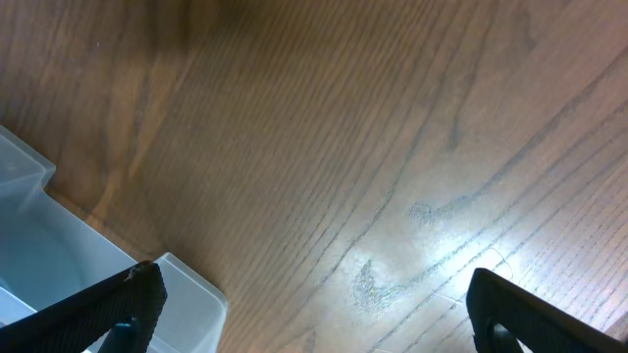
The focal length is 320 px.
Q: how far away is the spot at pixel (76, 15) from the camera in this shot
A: 0.208 m
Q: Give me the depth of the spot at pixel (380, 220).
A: 0.229 m
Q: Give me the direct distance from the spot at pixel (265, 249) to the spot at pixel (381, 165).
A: 0.106 m
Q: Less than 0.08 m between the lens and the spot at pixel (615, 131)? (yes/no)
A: no
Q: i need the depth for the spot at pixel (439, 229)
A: 0.228 m
